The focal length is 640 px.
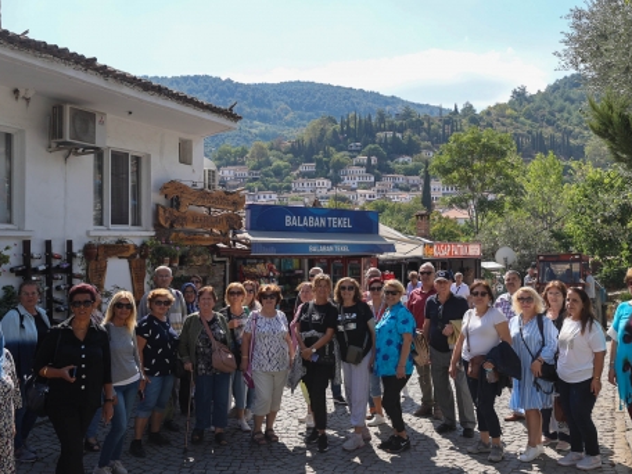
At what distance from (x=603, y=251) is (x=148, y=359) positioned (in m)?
23.2

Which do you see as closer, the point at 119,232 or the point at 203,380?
the point at 203,380

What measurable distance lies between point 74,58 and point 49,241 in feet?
8.28

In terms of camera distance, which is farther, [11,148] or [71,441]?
[11,148]

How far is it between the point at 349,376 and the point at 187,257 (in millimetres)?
5596

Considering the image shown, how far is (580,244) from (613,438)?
2114 centimetres

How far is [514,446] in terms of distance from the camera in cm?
656

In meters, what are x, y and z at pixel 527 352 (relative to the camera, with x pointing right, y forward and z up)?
(2.02, 6.22, -1.11)

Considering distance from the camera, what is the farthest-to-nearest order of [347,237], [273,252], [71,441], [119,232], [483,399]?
[347,237], [273,252], [119,232], [483,399], [71,441]

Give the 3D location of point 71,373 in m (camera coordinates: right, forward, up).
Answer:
(-1.83, 4.75, -1.02)

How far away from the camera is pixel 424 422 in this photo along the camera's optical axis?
7574mm

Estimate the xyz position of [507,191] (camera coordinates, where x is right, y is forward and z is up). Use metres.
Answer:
(10.44, 35.33, 2.45)

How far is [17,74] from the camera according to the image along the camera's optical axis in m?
7.51

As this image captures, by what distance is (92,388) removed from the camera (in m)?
4.84

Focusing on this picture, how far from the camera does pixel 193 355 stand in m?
6.51

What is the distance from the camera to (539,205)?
46.0m

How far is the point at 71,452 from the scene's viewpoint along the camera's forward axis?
4.75 m

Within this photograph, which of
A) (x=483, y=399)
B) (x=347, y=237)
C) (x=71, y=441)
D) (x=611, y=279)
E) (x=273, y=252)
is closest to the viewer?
(x=71, y=441)

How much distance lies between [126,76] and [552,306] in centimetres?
595

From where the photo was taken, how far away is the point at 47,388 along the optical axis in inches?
187

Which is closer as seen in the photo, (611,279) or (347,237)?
(347,237)

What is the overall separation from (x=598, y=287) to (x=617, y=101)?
10672 millimetres

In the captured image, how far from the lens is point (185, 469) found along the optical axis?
19.3ft
